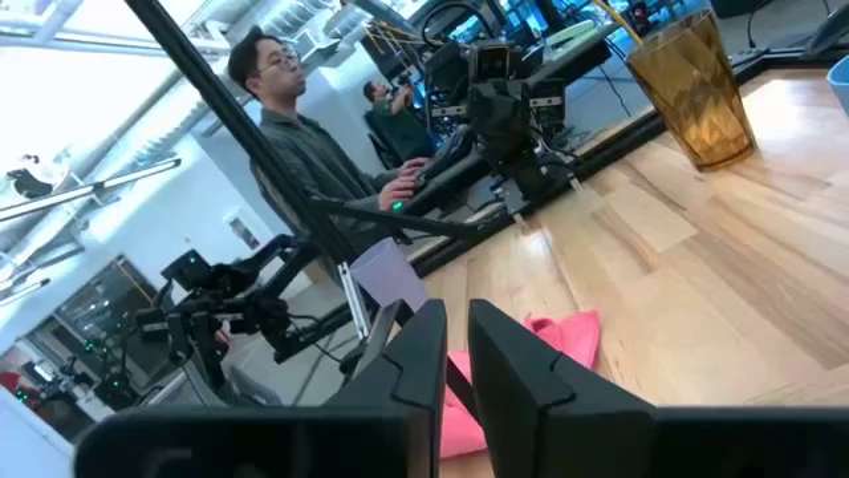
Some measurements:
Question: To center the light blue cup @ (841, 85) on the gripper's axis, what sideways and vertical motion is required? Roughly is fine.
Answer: 33 cm right; 5 cm up

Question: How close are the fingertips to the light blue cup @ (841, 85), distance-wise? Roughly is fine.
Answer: 43 cm

